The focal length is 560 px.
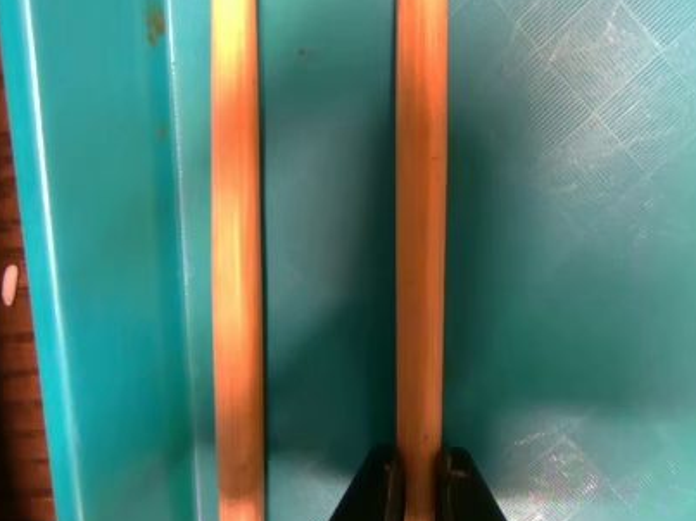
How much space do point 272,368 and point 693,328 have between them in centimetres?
7.0

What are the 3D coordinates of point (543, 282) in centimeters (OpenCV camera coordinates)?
(3.1, 0.3, 8.7)

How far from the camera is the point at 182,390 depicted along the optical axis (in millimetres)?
100

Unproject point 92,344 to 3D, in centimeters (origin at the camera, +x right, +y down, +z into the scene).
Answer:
(-3.8, 1.3, 9.0)

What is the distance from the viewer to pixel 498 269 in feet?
0.29

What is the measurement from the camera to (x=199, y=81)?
90 mm

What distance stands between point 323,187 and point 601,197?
43 millimetres

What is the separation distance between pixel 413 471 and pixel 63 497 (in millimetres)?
55

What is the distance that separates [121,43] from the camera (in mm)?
86

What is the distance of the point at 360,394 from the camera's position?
0.313 feet

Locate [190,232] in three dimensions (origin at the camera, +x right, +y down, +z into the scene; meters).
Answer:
(-0.025, -0.005, 0.094)

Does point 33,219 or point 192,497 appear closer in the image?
point 33,219

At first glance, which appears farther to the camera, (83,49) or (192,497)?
(192,497)

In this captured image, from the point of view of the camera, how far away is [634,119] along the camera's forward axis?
80mm

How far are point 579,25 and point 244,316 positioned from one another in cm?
6.8

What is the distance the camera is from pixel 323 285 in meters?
0.09

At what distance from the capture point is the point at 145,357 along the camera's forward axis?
0.313ft

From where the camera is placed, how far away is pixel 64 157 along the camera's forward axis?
0.08m

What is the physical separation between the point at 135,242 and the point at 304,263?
26 mm

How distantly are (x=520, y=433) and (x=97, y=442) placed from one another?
68 millimetres

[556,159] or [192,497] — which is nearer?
[556,159]
